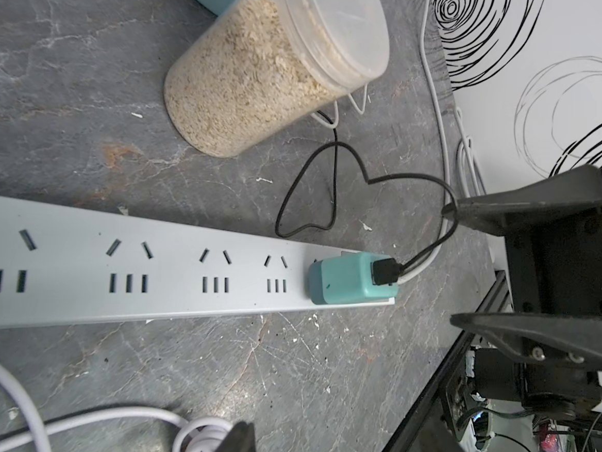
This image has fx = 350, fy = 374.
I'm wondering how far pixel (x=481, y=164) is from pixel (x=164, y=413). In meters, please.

approximately 0.70 m

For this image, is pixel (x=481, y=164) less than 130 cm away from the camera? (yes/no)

yes

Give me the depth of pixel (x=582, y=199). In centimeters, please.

approximately 17 cm

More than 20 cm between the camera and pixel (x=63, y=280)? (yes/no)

no

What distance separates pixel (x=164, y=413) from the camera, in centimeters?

approximately 19 cm

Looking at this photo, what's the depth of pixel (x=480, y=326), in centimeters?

approximately 17 cm

